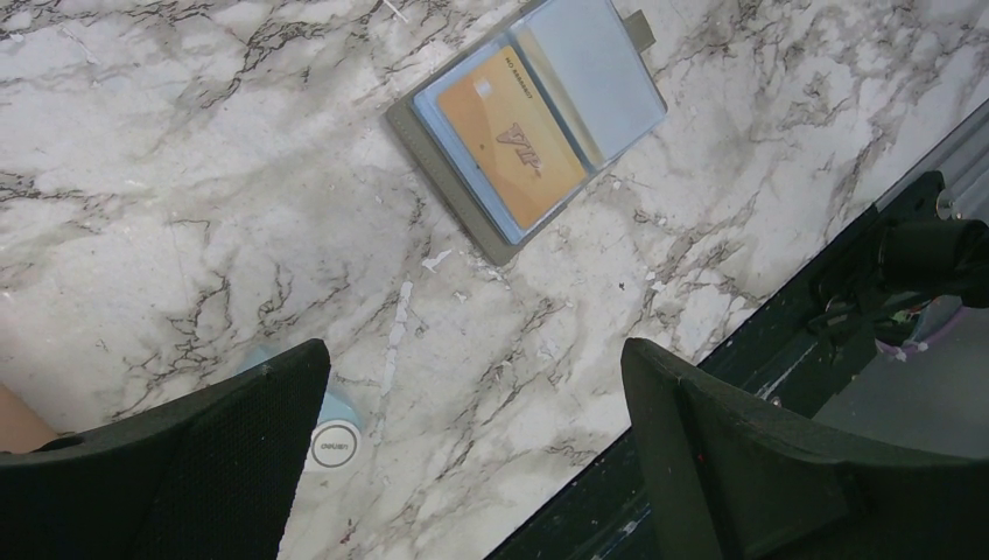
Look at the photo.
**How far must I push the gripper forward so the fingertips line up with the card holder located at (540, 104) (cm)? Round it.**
About 18 cm along the axis.

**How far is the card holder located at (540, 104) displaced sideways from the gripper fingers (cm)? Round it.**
3 cm to the right, approximately.

